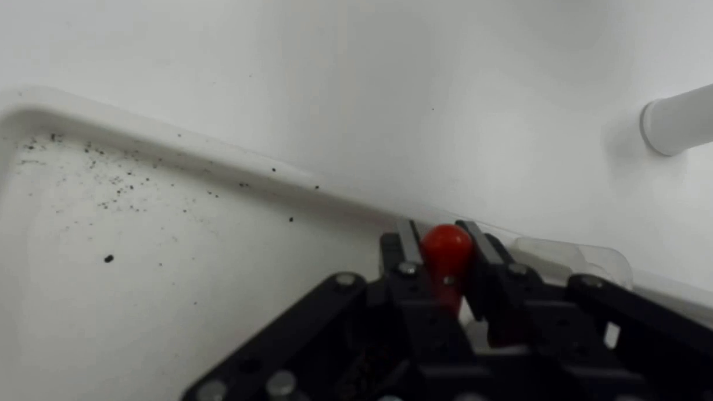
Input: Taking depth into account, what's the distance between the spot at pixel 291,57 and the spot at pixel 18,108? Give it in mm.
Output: I'd say 148 mm.
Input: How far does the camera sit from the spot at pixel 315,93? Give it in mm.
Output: That's 274 mm.
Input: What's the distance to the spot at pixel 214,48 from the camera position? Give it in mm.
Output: I'd estimate 264 mm.
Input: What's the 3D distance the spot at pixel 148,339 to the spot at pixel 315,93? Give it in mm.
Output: Just about 173 mm.
